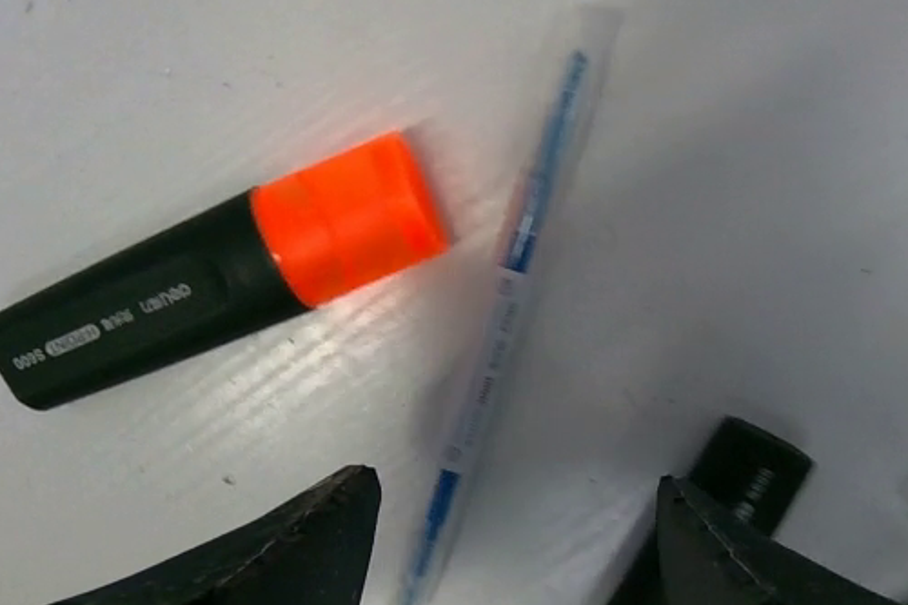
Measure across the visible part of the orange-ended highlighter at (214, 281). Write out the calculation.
Physical size ≈ 2.6 cm
Endpoints: (188, 219), (239, 338)
Size in the image = √((239 − 188)² + (338 − 219)²) = 129 px
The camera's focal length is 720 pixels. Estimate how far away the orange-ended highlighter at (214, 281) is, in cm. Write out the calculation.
Depth = focal length × physical size ÷ size in the image = 720 × 2.6 ÷ 129 = 14.5 cm
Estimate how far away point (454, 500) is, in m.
0.175
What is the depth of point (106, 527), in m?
0.181
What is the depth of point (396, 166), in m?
0.140
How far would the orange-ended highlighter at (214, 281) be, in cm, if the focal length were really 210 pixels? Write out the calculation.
Depth = focal length × physical size ÷ size in the image = 210 × 2.6 ÷ 129 = 4.2 cm
